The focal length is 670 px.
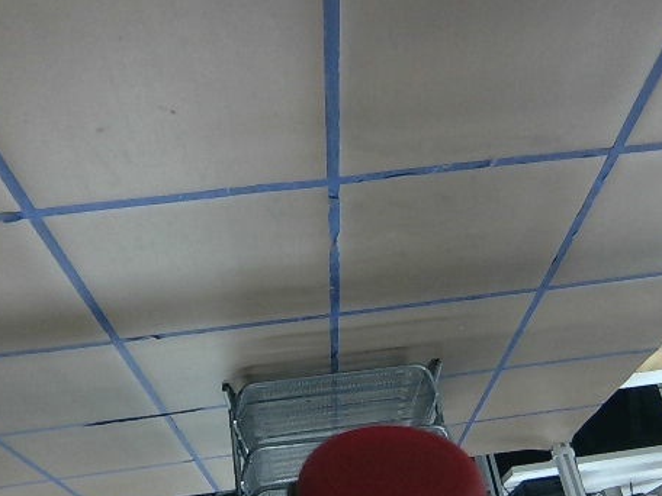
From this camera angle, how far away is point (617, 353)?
973mm

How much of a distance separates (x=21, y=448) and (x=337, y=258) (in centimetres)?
62.6

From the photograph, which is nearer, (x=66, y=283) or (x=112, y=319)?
(x=66, y=283)

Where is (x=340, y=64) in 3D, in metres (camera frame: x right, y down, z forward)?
(0.006, -0.121, 0.449)

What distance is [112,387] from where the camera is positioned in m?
0.834

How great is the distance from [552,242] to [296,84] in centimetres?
35.0

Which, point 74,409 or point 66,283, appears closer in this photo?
point 66,283

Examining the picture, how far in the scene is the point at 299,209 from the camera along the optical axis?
1.894 ft

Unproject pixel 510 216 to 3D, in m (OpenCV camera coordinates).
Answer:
(0.167, -0.029, 0.631)

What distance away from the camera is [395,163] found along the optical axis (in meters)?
0.542

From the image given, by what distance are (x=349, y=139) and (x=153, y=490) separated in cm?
98.6

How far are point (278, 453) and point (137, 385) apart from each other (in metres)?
0.203

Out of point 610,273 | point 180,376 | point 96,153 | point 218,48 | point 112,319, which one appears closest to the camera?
point 218,48

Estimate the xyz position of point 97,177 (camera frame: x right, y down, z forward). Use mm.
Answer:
(-175, -53, 509)

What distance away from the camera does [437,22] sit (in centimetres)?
43.1

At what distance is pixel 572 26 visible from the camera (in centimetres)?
44.8

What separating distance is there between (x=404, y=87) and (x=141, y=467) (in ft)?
2.923

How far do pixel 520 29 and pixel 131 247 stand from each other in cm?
35.9

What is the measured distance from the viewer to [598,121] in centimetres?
53.3

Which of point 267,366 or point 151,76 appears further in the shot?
point 267,366

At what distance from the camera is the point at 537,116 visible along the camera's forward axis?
0.518 m

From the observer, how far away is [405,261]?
0.674m

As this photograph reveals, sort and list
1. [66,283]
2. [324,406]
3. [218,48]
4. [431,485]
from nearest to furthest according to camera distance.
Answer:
[431,485] → [218,48] → [66,283] → [324,406]
